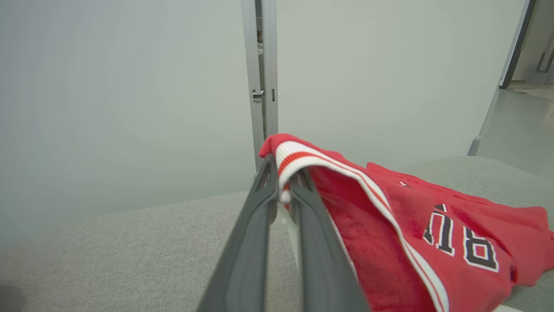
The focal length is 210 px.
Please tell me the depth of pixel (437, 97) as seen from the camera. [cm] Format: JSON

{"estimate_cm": 76.9}

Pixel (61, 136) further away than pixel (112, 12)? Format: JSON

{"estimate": true}

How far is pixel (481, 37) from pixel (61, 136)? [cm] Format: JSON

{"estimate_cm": 132.6}

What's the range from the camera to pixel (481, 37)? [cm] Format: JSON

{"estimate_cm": 71.0}

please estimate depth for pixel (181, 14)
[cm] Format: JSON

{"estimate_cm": 46.7}

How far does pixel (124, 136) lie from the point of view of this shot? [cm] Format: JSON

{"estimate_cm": 54.0}

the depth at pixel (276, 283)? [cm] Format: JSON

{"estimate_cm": 22.5}

